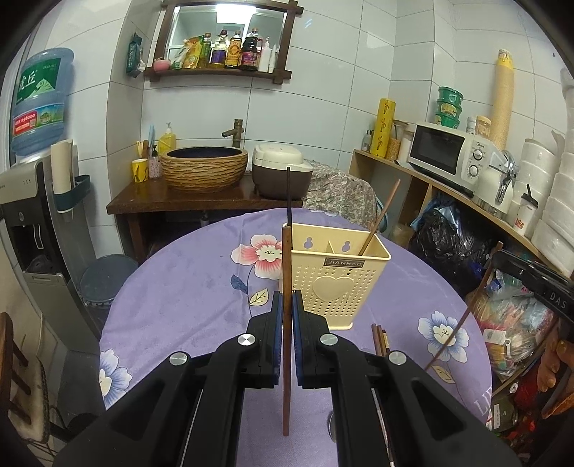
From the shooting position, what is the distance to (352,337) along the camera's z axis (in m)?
0.332

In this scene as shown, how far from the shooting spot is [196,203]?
29.00 inches

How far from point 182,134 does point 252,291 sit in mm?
1002

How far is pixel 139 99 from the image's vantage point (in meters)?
0.741

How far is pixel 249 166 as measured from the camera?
1.114 meters

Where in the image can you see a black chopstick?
(289, 194)

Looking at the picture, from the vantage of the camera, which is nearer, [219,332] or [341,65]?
[219,332]

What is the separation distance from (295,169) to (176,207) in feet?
1.484

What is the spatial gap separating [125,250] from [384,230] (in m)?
1.406

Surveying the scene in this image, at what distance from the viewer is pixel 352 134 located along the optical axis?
123.7cm

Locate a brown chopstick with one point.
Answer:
(287,358)

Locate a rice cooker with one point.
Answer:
(282, 170)

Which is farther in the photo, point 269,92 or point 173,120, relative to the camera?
point 269,92

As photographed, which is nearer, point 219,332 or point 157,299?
point 219,332

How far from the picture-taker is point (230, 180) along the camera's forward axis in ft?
2.691

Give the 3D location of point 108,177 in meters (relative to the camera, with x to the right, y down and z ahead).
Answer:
(-0.701, -0.248, 0.621)

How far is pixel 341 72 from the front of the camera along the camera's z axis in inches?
39.37

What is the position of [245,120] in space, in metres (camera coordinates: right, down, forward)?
(-0.227, -0.643, 1.038)

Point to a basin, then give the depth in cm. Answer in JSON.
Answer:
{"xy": [204, 167], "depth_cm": 71.3}

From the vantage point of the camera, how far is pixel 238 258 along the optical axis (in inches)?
18.51

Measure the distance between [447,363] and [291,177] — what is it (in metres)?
0.721

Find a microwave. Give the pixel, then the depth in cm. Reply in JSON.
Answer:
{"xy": [450, 153], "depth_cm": 72.5}

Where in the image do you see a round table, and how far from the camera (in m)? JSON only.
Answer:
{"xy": [186, 288], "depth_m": 0.368}
